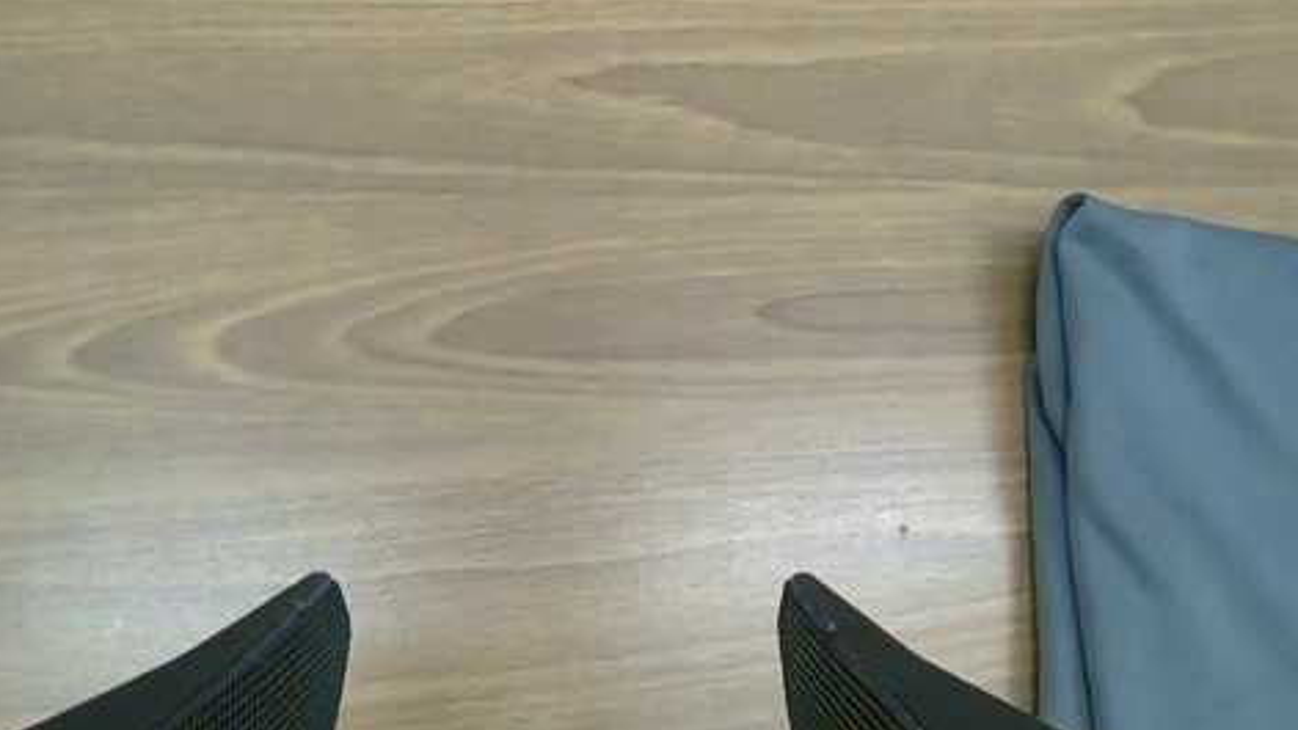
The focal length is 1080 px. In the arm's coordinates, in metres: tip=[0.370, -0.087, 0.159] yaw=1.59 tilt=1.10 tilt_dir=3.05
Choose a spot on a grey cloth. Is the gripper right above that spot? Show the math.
Grey cloth: pixel (1252, 403)
Where the gripper would land: (466, 648)
Offset right in the image ≈ 0.251 m
Offset up in the image ≈ 0.080 m
Image right, in the arm's axes = (cos(yaw), sin(yaw)) = (cos(1.59), sin(1.59)) = (-0.019, 1.000)
Image up, in the arm's axes = (-sin(yaw), cos(yaw)) = (-1.000, -0.019)
Move = offset right · image right + offset up · image up = 0.251 · (-0.019, 1.000) + 0.080 · (-1.000, -0.019) = (-0.085, 0.249) m
Goal = tip + move = (0.370, -0.087) + (-0.085, 0.249) = (0.285, 0.162) m
Length of the move = √((-0.085)² + 0.249²) = 0.263 m
Lined up (within 0.02 m)? 0.263 ≥ 0.02, so no
